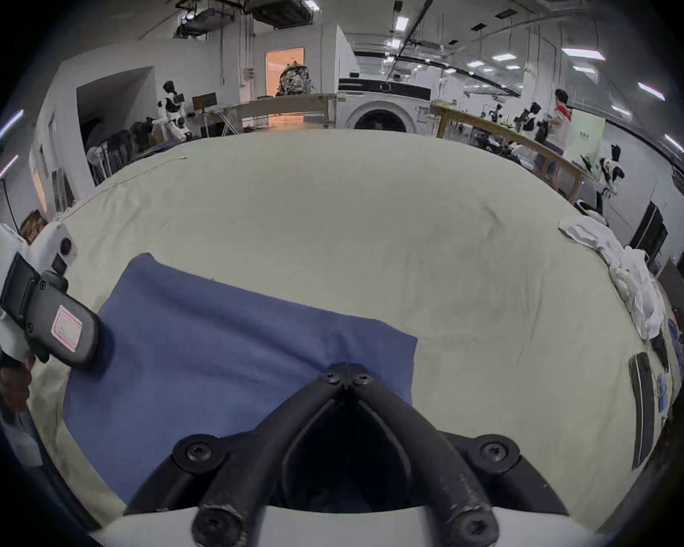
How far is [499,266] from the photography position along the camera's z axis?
0.602ft

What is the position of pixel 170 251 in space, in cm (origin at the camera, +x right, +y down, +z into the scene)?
(-19.4, -2.4, 19.0)

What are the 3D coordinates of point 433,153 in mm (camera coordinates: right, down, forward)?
(258, -342, 506)

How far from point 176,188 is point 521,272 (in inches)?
22.22

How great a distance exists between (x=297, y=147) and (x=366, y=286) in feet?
1.532

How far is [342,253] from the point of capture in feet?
0.620

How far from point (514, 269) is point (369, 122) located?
1366mm

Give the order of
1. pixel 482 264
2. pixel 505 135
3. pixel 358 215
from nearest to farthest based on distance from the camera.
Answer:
1. pixel 482 264
2. pixel 358 215
3. pixel 505 135

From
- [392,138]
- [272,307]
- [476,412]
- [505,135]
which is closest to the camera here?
[476,412]

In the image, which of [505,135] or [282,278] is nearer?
[282,278]

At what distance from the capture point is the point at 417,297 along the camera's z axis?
15.6 centimetres

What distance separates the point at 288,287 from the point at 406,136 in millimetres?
779

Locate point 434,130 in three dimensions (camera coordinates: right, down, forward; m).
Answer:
(0.614, -0.960, 1.123)

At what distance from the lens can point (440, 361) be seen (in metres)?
0.121

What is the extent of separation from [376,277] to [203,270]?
0.157 meters

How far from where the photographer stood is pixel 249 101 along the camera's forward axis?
1092 millimetres

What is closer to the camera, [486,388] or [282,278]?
[486,388]

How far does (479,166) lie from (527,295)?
0.504 m

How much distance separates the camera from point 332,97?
1.059m

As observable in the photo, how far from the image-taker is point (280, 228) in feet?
0.702

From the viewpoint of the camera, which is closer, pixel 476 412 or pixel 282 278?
pixel 476 412

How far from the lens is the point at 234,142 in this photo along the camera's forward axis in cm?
60.7

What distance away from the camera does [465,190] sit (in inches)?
12.49
